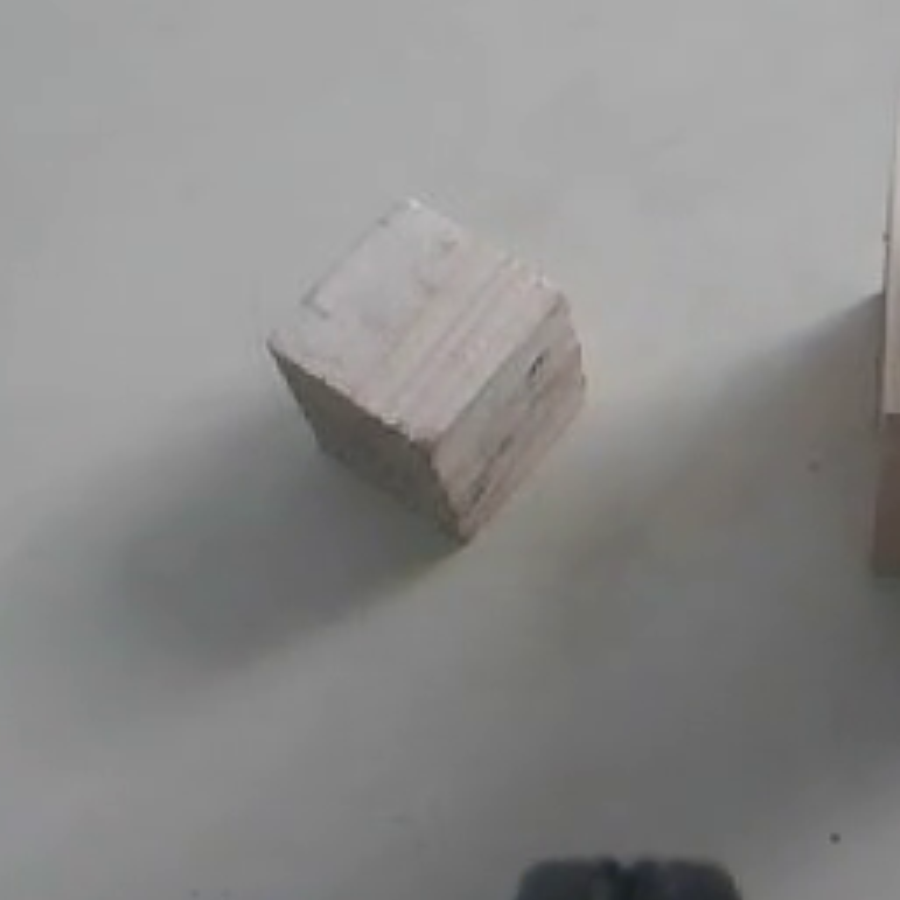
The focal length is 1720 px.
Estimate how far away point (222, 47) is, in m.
0.491
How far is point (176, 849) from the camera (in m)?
0.391
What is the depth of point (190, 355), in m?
0.448
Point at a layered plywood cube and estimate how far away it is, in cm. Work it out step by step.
Position in the image: (432, 362)
Endpoints: (326, 278), (543, 449)
Apparent size = √((543 - 326)² + (449 - 278)²) = 276 px
Actual size ≈ 6.5 cm
Depth = focal length × actual size / apparent size = 1720 × 6.5 / 276 = 40.5 cm
